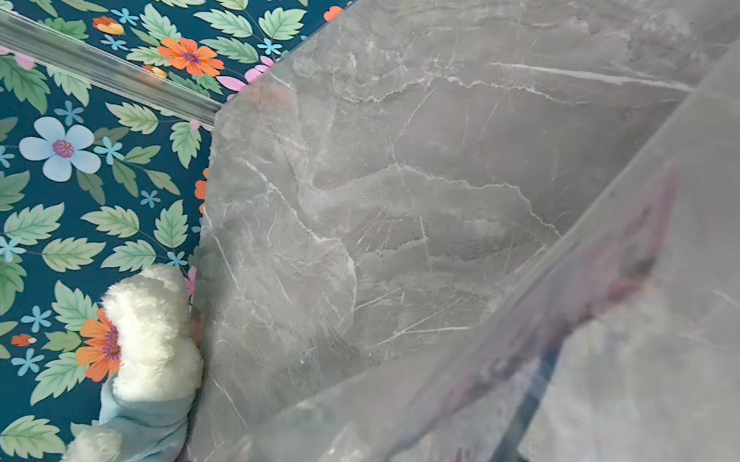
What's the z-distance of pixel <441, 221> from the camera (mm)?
It's roughly 375 millimetres from the lens.
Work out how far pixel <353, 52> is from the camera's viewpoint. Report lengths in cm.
It's roughly 53.3 centimetres from the lens.
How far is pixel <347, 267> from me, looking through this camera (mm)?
Roughly 461 millimetres.
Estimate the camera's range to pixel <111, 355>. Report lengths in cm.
Its depth is about 71.5 centimetres.
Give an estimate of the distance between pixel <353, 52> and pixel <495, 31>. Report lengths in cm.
Approximately 20.8 centimetres.
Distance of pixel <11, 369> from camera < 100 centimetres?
yes
